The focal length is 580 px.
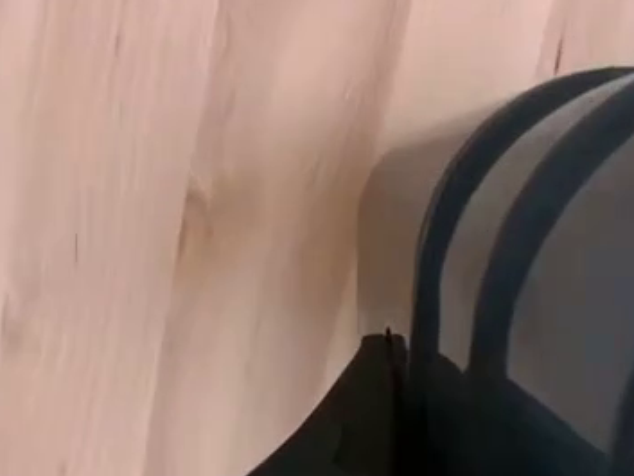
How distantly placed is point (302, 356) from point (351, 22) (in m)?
0.093

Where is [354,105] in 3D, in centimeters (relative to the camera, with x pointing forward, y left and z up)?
(15.9, -1.1, 3.6)

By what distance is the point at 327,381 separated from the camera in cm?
16.8

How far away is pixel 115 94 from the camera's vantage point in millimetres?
155

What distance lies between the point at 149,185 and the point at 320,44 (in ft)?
0.194

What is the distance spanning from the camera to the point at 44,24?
0.152 metres

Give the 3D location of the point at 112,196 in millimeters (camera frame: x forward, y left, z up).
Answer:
(158, 54, 11)

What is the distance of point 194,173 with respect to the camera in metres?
0.159

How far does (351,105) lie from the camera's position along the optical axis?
0.522ft

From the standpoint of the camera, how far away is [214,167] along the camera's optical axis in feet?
0.522

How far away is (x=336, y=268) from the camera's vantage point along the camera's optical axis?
16.4 centimetres

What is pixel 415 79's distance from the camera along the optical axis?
159 millimetres

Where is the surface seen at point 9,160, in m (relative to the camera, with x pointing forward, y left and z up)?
(0.156, 0.079, 0.020)

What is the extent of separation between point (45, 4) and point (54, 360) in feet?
0.305

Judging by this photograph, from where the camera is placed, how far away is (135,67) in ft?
0.508

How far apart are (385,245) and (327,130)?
0.035m

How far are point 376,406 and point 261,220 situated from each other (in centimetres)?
9.4

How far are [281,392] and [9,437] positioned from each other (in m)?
0.076
